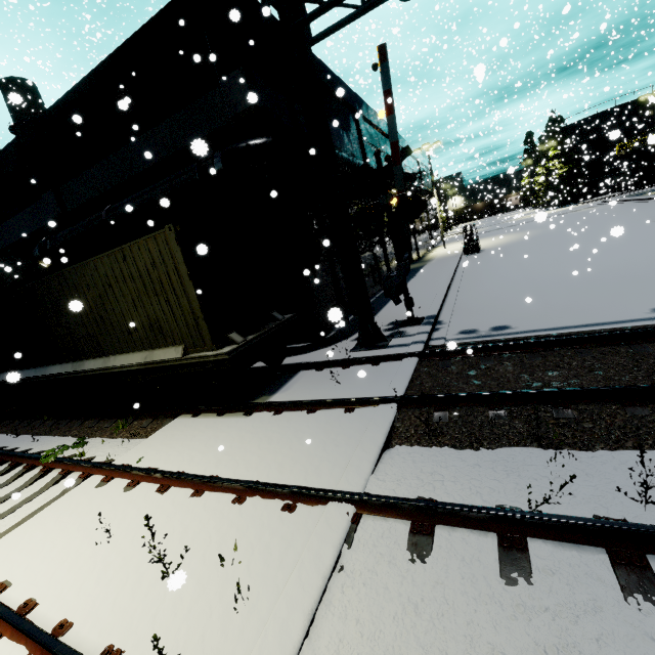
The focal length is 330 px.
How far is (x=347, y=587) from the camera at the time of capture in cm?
298

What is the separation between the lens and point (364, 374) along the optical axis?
6.59 meters

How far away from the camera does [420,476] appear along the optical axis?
13.3 feet

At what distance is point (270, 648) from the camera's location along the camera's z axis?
256 cm

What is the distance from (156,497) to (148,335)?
4.03 metres

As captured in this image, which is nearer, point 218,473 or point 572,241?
point 218,473

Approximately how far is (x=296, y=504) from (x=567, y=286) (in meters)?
11.4

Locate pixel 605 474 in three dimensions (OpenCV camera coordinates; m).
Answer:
(2.92, 1.55, 3.45)

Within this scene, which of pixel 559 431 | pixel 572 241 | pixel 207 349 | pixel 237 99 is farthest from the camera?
pixel 572 241

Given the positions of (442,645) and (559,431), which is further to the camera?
(559,431)

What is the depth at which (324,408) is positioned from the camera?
629 cm

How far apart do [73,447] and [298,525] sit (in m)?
6.87

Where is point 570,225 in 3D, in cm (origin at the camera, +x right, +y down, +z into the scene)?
(2010, -842, 2708)

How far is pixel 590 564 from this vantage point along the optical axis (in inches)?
105

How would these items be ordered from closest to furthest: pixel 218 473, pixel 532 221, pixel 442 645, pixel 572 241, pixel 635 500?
pixel 442 645, pixel 635 500, pixel 218 473, pixel 572 241, pixel 532 221

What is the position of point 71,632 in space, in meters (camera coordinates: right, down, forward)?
(-2.48, 2.95, 3.16)

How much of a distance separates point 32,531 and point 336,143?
55.0 ft

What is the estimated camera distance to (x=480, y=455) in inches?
167

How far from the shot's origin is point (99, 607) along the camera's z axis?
335cm

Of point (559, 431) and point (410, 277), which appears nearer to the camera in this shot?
point (559, 431)

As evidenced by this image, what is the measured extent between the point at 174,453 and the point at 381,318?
8128mm

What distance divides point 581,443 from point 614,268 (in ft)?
35.3

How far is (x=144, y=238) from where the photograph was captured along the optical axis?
6.78 m
